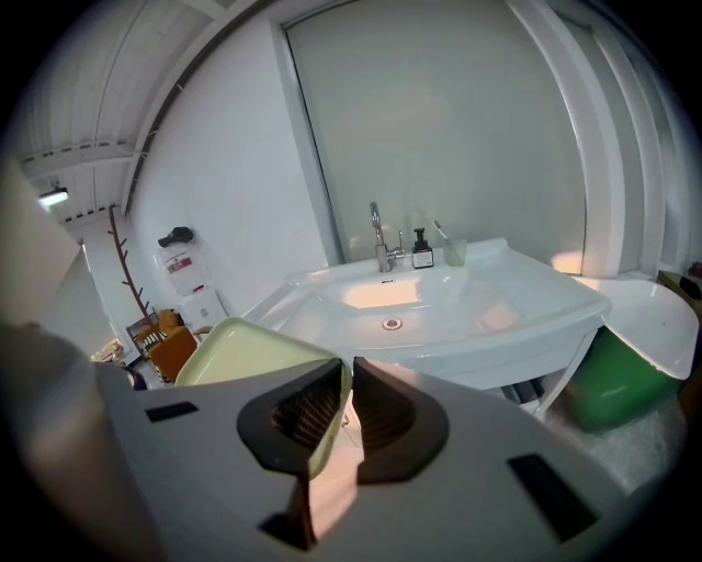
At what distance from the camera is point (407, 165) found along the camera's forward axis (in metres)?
0.651

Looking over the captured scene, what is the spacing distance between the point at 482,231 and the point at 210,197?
62.02 inches

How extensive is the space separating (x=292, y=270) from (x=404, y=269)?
54.9 centimetres

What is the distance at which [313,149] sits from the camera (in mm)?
703

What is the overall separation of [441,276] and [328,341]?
456 millimetres

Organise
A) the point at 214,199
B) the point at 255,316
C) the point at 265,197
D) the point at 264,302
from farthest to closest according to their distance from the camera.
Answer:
the point at 214,199 → the point at 265,197 → the point at 264,302 → the point at 255,316

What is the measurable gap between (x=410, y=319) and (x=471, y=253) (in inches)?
13.72

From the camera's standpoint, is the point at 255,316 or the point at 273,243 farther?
the point at 273,243

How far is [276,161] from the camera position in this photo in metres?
0.628

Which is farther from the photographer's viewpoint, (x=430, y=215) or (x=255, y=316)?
(x=430, y=215)

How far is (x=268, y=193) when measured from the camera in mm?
700

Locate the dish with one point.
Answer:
(247,351)

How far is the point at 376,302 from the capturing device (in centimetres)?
62.4

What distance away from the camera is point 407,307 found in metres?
0.587

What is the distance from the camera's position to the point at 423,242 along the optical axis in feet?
1.812

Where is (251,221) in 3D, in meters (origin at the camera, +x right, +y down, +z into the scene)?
(-0.529, -0.306, 0.785)

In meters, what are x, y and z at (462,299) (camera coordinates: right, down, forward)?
(0.383, 0.071, 0.500)

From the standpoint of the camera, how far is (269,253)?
2.715ft
